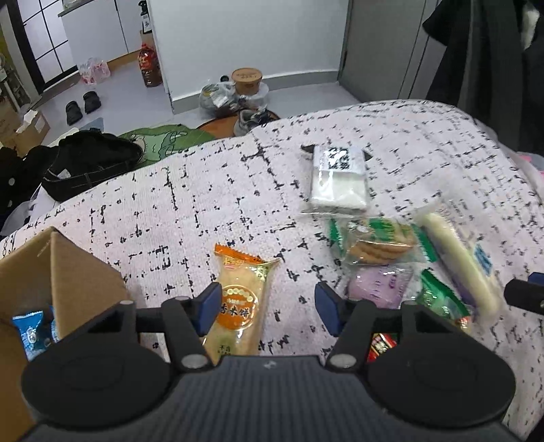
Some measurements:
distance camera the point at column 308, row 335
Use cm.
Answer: 17.3 cm.
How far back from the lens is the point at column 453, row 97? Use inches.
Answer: The point at column 453, row 97 sits about 16.4 in away.
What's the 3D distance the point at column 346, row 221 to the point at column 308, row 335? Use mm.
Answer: Straight line: 96 mm.
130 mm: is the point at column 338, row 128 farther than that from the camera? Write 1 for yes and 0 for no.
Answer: 1
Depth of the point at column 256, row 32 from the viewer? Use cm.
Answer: Somewhere near 91.3 cm.
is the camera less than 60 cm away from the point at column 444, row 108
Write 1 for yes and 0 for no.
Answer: 1
